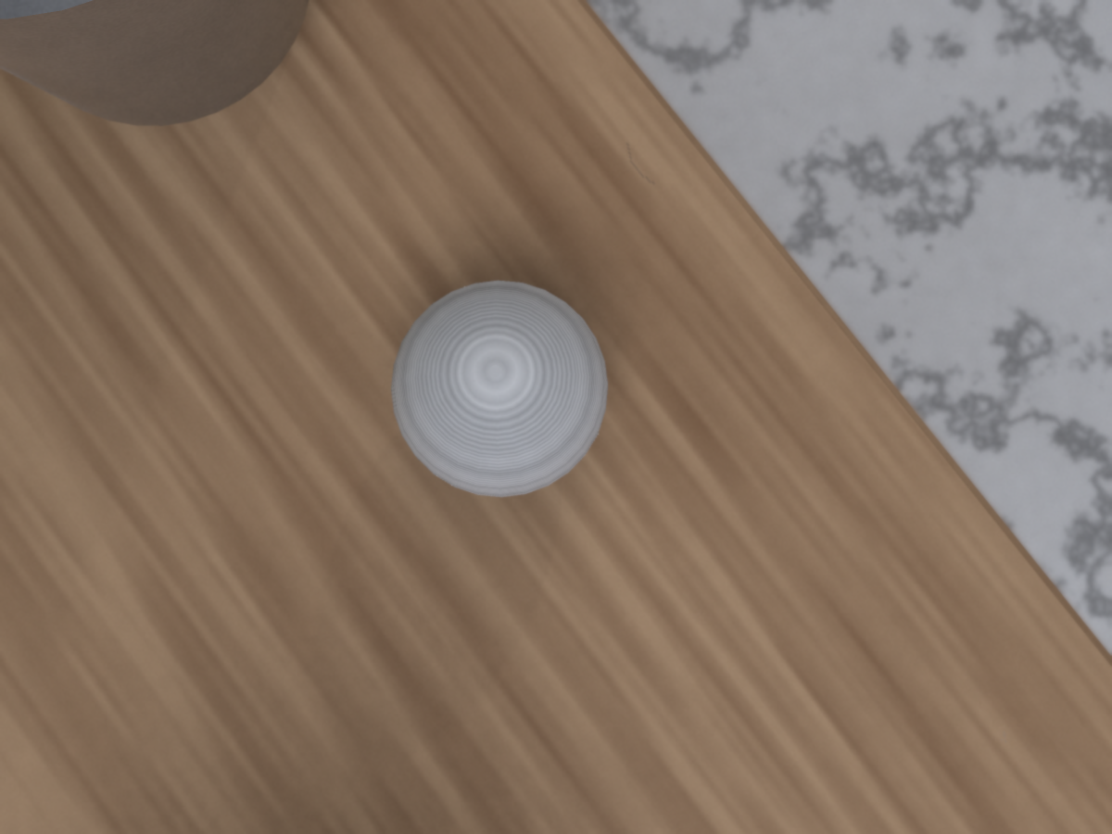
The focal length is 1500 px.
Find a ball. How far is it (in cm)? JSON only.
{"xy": [499, 388], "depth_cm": 25.7}
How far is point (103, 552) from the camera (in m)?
0.293
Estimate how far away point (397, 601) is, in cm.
29.2
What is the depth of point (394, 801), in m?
0.287
